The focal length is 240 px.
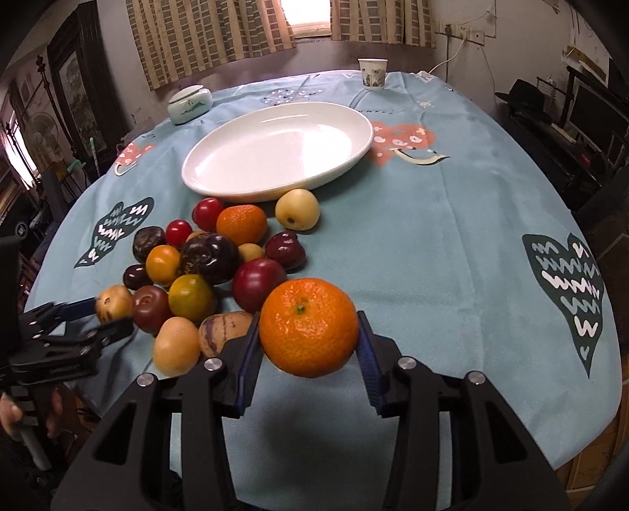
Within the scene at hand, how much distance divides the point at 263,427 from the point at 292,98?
0.611 metres

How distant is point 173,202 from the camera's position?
28.3 centimetres

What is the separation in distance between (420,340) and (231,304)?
14.0cm

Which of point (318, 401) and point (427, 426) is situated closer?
point (427, 426)

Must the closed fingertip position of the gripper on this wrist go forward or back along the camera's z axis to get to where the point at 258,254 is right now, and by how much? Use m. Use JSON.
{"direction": "forward", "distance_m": 0.056}

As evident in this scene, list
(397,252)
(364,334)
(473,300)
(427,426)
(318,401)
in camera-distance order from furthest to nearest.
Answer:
(397,252)
(473,300)
(318,401)
(364,334)
(427,426)

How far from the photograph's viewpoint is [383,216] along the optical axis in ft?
0.711

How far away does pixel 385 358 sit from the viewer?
80 millimetres

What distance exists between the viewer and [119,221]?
285 mm

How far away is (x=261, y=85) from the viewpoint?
62.1 centimetres

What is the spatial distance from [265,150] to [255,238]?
0.584 ft

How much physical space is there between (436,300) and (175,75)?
1500 mm

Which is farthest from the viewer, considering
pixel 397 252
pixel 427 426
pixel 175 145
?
pixel 175 145

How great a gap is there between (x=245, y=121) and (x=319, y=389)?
399 mm

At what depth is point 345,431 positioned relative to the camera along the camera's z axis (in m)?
0.112

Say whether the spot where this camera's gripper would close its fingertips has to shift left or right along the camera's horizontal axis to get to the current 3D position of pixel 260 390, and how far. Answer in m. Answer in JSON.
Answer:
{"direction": "left", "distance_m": 0.034}

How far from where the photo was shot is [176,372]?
124mm

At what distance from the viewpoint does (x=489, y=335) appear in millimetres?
130

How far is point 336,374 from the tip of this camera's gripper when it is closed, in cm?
4.0

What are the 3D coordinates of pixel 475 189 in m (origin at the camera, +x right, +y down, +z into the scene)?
(0.186, -0.076, 0.220)

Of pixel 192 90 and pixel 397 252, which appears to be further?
pixel 192 90

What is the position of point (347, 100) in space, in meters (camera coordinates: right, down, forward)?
(0.076, -0.330, 0.431)

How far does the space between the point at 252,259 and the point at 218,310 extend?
4.9 cm

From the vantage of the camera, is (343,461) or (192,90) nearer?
(343,461)

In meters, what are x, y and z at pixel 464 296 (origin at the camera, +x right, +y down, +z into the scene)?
(0.115, 0.030, 0.153)

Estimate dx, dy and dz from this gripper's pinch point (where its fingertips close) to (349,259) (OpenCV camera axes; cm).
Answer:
(2.9, -3.4, 6.4)

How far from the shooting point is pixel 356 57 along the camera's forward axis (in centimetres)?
87.1
